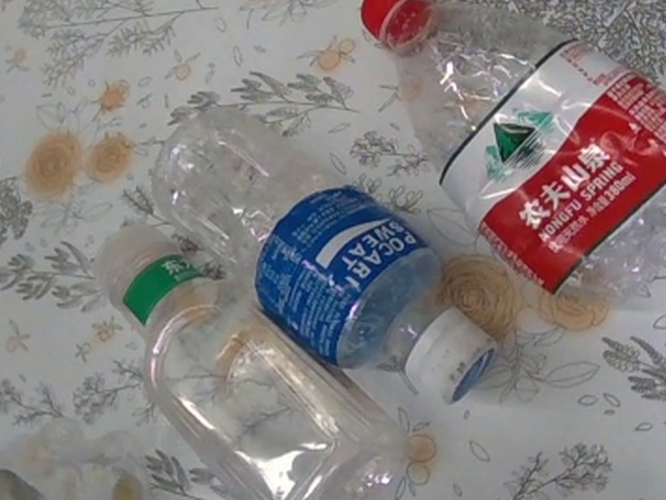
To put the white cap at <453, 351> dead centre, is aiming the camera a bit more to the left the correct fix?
No

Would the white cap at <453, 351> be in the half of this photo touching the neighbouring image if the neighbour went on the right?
Yes

